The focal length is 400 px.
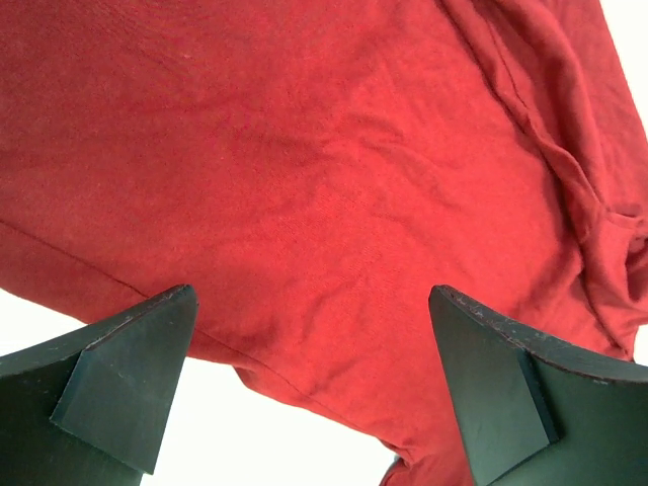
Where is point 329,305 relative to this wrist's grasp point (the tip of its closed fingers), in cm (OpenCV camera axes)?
(0.7, 1.6, 7.7)

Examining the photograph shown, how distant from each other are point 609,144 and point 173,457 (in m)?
0.379

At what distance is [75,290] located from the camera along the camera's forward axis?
0.523 feet

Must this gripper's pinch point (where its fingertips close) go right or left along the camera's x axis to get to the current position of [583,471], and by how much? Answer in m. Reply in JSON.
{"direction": "right", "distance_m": 0.049}

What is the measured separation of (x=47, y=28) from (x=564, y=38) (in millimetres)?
259

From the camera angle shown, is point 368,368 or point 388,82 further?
point 368,368

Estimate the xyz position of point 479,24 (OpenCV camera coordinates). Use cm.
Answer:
(8.6, -12.6, 22.1)

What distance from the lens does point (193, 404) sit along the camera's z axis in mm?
203

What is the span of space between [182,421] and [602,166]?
1.070ft

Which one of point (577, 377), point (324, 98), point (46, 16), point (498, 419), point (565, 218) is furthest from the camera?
point (565, 218)

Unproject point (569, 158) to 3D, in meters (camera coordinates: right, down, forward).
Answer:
(0.166, -0.062, 0.269)

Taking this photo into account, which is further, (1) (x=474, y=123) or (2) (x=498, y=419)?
(1) (x=474, y=123)

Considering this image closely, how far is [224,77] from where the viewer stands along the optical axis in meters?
0.167

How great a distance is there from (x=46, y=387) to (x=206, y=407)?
0.486 feet

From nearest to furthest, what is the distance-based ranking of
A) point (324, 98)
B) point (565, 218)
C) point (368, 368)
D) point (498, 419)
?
point (498, 419) < point (324, 98) < point (368, 368) < point (565, 218)

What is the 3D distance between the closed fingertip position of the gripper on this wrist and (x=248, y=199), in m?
0.062

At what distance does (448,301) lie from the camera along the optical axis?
0.429 ft

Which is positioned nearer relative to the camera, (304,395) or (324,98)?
(324,98)

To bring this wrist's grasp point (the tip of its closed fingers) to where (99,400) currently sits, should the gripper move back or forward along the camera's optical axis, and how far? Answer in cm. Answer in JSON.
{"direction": "back", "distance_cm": 6.2}

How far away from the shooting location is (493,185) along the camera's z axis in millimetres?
268

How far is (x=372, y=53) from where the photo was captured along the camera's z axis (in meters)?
0.198

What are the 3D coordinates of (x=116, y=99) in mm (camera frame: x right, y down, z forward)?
(-80, -57, 150)

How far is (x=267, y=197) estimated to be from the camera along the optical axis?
19.1 cm

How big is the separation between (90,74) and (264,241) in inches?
3.85

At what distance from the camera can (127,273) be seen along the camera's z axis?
168mm

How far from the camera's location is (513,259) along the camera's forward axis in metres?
0.299

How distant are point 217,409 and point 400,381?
0.405 feet
